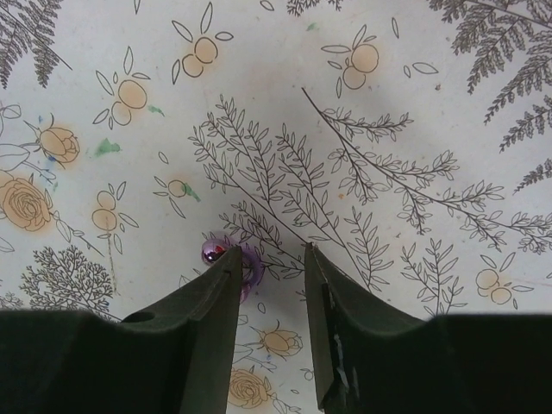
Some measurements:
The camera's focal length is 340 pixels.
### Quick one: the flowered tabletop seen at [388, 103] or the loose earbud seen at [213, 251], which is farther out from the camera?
the loose earbud

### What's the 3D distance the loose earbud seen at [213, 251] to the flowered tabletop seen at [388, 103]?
approximately 9.8 cm

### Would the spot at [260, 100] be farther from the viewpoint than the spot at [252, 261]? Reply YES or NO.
NO

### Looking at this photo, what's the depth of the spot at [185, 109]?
approximately 13.9 cm

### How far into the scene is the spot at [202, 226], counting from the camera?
approximately 15.5 cm

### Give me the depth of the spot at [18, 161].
approximately 15.8 cm

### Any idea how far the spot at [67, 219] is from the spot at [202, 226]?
approximately 6.9 cm

